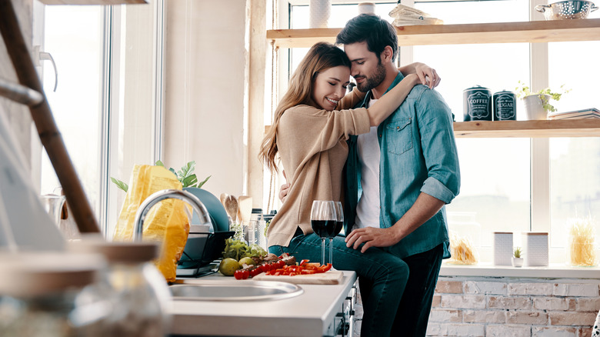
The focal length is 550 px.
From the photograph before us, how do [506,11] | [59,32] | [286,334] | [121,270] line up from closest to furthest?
[121,270] < [286,334] < [59,32] < [506,11]

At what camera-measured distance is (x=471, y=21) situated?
3.56 meters

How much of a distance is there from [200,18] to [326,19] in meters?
0.74

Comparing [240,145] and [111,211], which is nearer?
[111,211]

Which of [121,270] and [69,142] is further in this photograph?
[69,142]

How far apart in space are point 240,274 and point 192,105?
1766mm

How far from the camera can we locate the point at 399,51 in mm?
3516

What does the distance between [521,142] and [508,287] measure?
952 mm

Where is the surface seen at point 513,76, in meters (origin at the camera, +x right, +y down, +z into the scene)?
(1.35, -0.58, 3.48)

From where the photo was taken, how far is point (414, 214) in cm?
191

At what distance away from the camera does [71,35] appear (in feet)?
6.75

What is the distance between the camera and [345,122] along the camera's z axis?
1.96 metres

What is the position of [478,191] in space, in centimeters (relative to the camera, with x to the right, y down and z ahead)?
(112, 15, 346)

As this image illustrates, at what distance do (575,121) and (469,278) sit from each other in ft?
3.42

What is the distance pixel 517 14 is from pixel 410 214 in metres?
2.23

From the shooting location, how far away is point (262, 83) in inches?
128

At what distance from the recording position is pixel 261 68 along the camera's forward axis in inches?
128

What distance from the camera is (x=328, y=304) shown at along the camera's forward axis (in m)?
1.03

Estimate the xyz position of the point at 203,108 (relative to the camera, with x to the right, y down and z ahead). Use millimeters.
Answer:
(-536, -331, 3062)

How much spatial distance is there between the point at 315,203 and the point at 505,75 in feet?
7.74

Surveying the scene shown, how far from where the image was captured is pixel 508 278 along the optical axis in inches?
119

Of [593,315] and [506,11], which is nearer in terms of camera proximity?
[593,315]

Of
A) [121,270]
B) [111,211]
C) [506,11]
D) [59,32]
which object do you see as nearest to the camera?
[121,270]
